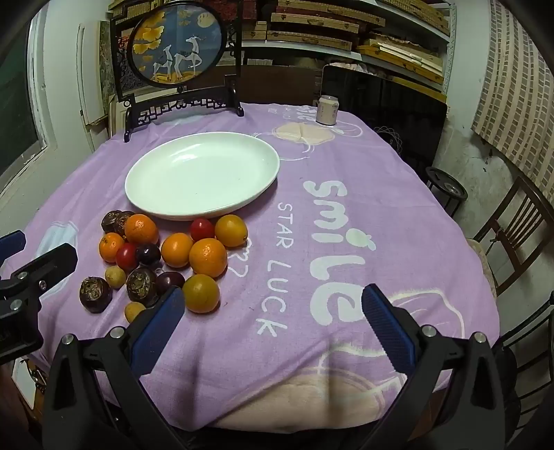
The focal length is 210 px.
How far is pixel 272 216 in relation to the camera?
286 mm

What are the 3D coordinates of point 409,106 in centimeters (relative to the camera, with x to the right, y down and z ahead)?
(91.2, -80.9, 105.0)

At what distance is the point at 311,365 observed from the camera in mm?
150

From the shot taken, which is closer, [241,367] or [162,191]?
[241,367]

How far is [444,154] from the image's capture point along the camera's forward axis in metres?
1.176

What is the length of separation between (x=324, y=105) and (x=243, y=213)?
1.563 ft

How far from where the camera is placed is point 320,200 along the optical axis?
0.315m

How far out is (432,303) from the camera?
18.8 cm

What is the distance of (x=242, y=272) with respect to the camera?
0.725 ft

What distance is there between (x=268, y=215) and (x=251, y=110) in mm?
528

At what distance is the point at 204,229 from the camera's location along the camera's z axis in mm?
227

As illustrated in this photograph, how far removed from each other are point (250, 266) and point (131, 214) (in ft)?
0.575

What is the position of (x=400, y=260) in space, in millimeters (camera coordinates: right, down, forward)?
(161, 44, 236)

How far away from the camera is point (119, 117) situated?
107.0 centimetres

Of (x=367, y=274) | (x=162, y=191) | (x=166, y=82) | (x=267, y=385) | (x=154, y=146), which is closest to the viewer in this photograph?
(x=267, y=385)

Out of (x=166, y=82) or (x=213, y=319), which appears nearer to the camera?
(x=213, y=319)

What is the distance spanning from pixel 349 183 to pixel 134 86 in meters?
1.653

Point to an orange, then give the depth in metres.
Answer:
(200,294), 0.168 metres
